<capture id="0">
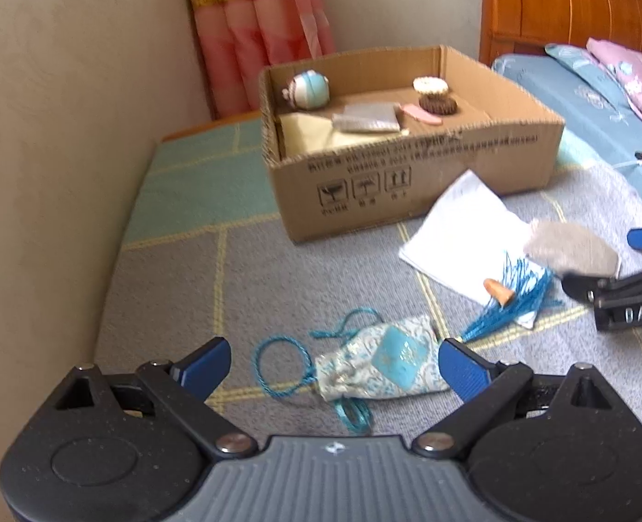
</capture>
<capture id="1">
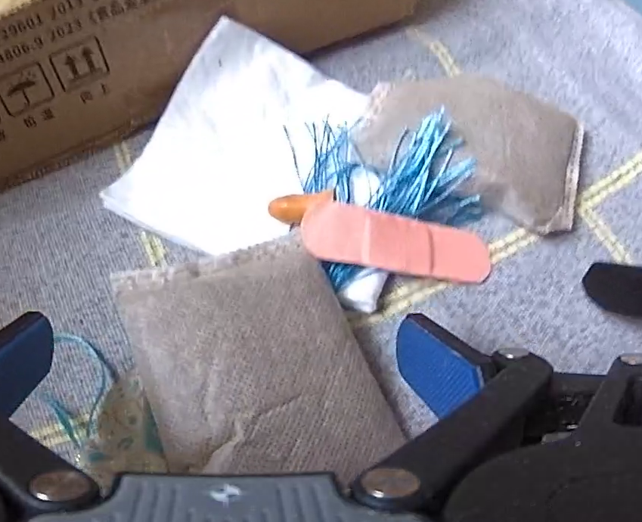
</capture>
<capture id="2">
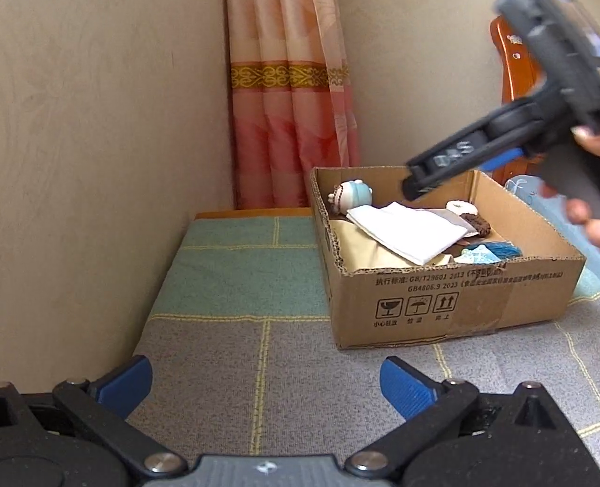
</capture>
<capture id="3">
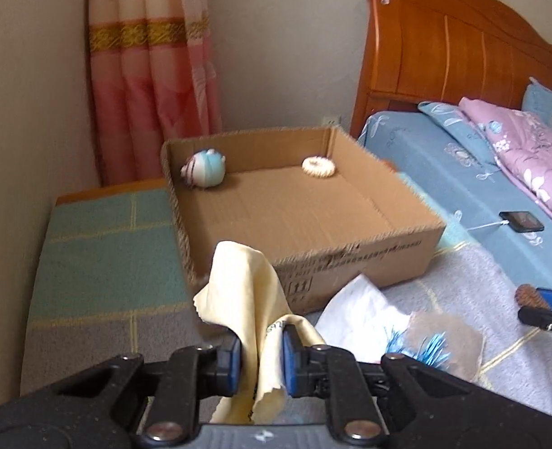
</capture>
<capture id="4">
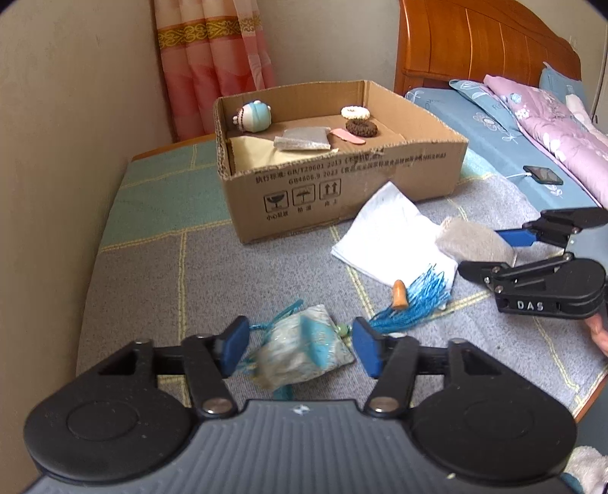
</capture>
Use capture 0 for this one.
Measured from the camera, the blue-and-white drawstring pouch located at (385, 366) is 178 millimeters away.
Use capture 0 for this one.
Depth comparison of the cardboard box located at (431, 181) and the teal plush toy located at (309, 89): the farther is the teal plush toy.
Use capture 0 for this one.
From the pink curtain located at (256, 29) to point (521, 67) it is 804 millimeters.
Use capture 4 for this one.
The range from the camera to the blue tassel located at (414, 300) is 207 millimeters.
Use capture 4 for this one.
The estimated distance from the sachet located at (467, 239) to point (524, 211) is 152 millimeters.
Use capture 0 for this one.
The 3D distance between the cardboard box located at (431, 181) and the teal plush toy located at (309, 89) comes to 210 millimeters.
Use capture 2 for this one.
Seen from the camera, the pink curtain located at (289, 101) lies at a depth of 792 millimeters.
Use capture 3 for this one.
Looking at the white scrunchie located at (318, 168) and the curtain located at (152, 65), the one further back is the curtain.
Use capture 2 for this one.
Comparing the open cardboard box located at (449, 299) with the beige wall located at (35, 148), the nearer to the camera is the beige wall.
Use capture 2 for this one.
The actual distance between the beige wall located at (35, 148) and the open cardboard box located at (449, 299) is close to 311 millimeters.
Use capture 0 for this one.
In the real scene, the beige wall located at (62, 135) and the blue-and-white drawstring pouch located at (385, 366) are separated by 320 millimeters, point to point.
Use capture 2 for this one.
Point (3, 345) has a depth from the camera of 133 millimeters.
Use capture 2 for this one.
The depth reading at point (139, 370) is 114 millimeters.
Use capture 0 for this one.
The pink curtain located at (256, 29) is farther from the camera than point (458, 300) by 435 millimeters.
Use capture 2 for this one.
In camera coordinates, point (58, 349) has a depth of 184 millimeters.
